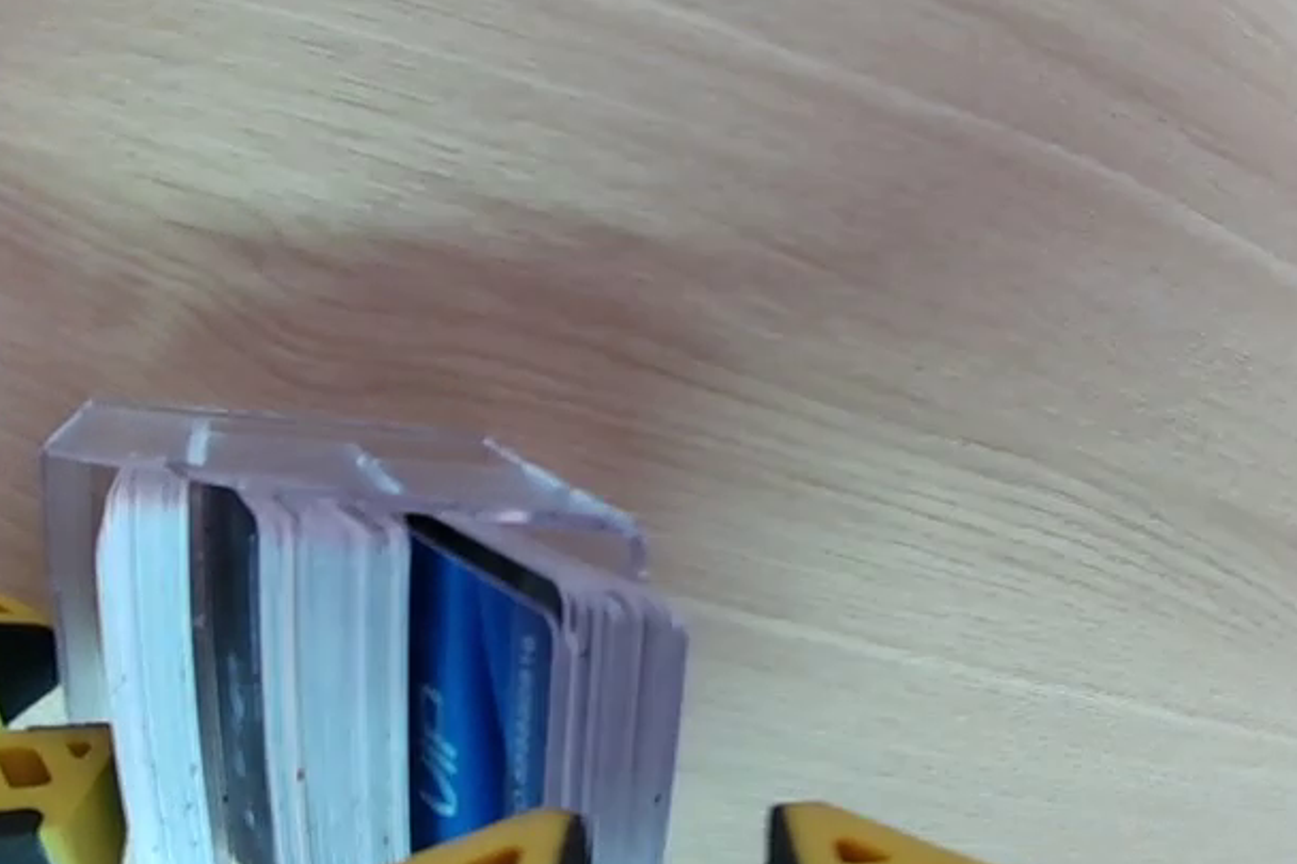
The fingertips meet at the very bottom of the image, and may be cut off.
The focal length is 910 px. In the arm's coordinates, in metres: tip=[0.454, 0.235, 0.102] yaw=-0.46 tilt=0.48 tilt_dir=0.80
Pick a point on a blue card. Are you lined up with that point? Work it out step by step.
Blue card: pixel (478, 709)
Where the gripper would land: (666, 786)
Gap right in the image ≈ -0.023 m
Gap up in the image ≈ 0.009 m
Image right, in the arm's axes = (cos(yaw), sin(yaw)) = (cos(-0.46), sin(-0.46)) = (0.896, -0.444)
Image up, in the arm's axes = (-sin(yaw), cos(yaw)) = (0.444, 0.896)
Move = gap right * image right + gap up * image up = -0.023 * (0.896, -0.444) + 0.009 * (0.444, 0.896) = (-0.017, 0.018) m
Goal = tip + move = (0.454, 0.235) + (-0.017, 0.018) = (0.437, 0.253) m
Length of the move = sqrt((-0.017)^2 + 0.018^2) = 0.025 m
Lined up (within 0.02 m)? 0.025 >= 0.02, so no
